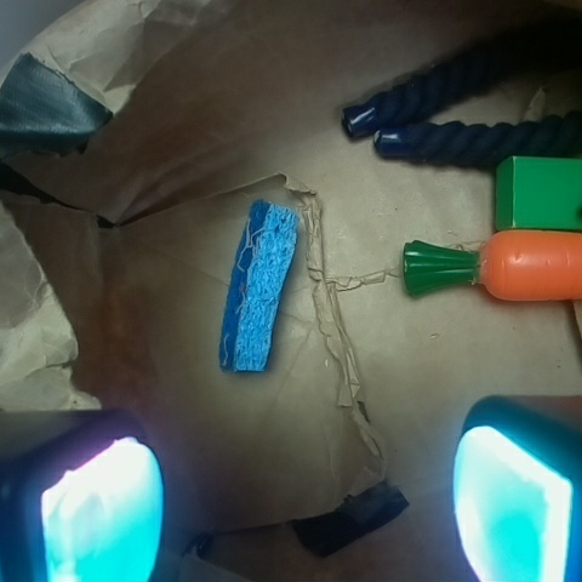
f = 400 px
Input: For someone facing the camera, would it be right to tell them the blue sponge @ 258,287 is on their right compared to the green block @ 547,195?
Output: yes
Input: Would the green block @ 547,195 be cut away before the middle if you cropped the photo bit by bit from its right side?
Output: yes
